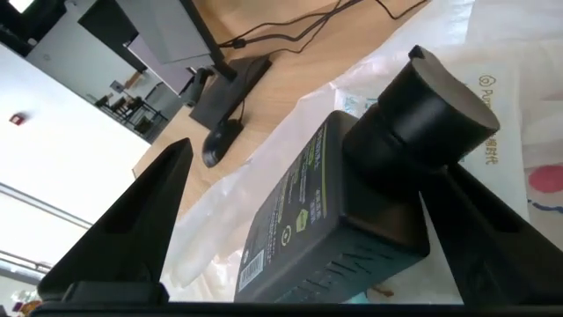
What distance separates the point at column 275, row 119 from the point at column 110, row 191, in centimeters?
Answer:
around 328 cm
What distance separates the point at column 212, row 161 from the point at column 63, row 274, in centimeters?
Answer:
around 40 cm
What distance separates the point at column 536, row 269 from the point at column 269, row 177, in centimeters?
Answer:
around 19 cm
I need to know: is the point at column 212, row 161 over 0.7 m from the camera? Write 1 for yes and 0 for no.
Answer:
0
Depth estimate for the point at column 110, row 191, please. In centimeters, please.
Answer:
around 310 cm
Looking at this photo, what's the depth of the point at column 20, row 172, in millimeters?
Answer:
around 2671 mm
